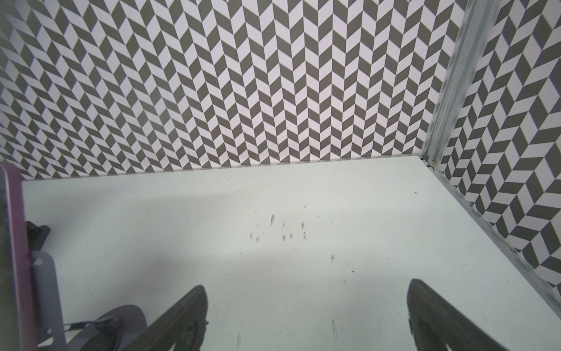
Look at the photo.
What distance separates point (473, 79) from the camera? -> 34 cm
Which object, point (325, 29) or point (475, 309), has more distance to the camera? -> point (325, 29)
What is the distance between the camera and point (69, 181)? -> 45 cm
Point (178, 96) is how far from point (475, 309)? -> 55 cm
